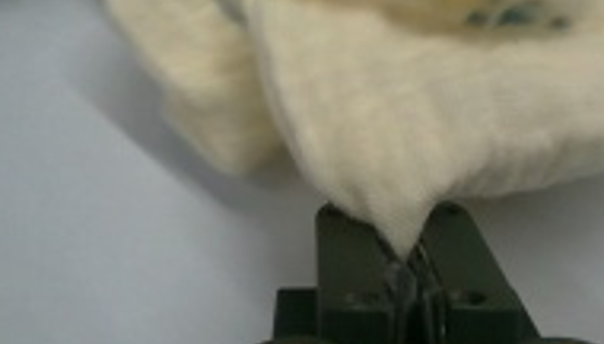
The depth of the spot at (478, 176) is one hundred three millimetres.
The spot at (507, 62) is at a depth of one hundred sixteen millimetres.
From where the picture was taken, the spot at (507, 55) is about one hundred nineteen millimetres away.
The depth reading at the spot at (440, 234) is ninety-one millimetres.
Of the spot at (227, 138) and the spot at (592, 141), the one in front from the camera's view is the spot at (592, 141).
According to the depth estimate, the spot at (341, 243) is ninety-three millimetres from the camera.
